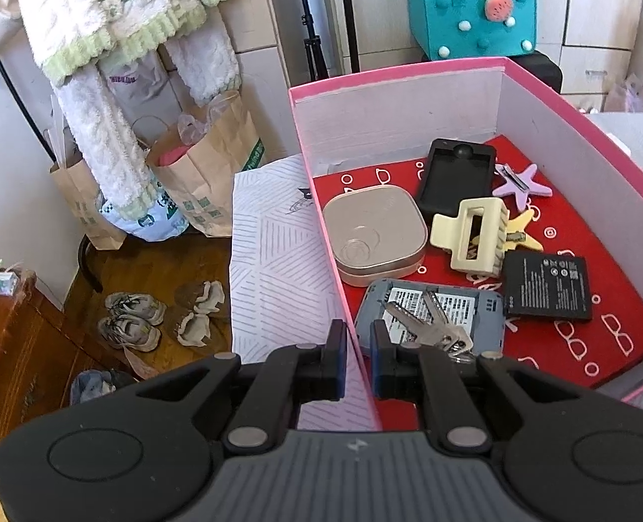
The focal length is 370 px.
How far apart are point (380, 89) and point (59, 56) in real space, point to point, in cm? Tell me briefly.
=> roughly 50.0 cm
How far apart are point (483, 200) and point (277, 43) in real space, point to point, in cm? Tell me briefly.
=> roughly 97.3 cm
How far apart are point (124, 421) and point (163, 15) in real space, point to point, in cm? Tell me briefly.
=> roughly 74.9 cm
